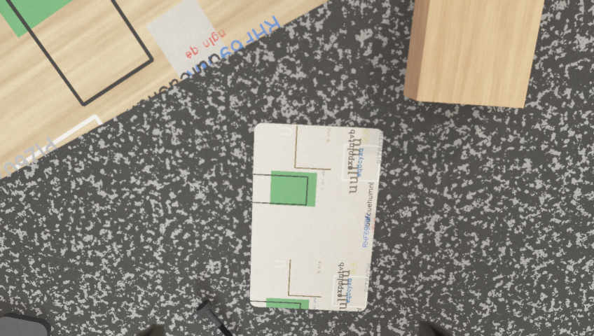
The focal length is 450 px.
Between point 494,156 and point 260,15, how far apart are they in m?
0.114

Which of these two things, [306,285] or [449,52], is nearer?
[449,52]

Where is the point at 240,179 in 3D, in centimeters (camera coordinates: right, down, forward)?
(-2.4, 0.5, 19.6)

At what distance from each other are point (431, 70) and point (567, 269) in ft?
0.390

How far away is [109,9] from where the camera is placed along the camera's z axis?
0.179 meters

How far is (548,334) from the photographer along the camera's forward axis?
215 mm

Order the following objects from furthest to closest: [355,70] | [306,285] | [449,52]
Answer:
1. [306,285]
2. [355,70]
3. [449,52]

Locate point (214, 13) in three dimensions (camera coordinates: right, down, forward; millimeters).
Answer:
(-32, -61, 179)

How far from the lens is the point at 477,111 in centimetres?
18.9

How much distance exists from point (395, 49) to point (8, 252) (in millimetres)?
192

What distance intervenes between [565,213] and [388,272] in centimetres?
8.2

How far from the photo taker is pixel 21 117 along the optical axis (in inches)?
7.48

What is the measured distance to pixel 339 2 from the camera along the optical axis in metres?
0.178

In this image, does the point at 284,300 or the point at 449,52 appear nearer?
the point at 449,52

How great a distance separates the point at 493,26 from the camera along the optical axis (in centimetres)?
15.9

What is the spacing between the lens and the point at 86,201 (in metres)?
0.199

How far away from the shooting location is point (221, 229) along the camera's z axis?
20.2 centimetres

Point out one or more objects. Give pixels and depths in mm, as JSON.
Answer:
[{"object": "block", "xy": [472, 51], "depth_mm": 161}, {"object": "card", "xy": [313, 216], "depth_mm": 199}, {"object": "bolt", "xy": [212, 316], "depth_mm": 208}]
